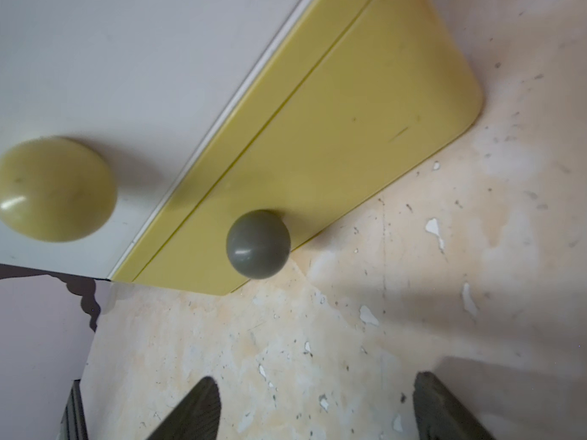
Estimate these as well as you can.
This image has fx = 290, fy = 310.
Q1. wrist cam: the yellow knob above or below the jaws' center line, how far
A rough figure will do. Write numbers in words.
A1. up: six centimetres

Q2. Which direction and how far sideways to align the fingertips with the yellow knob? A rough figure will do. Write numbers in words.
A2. left: seven centimetres

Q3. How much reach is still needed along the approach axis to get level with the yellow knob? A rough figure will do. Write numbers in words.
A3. one centimetre

